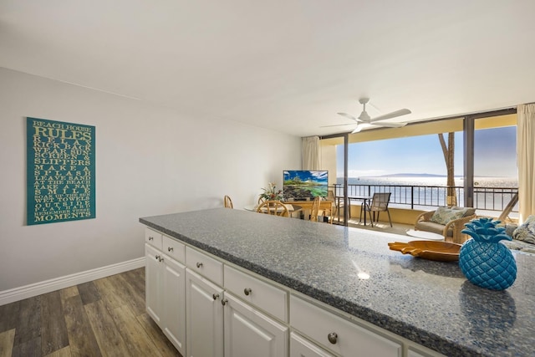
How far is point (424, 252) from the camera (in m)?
1.12
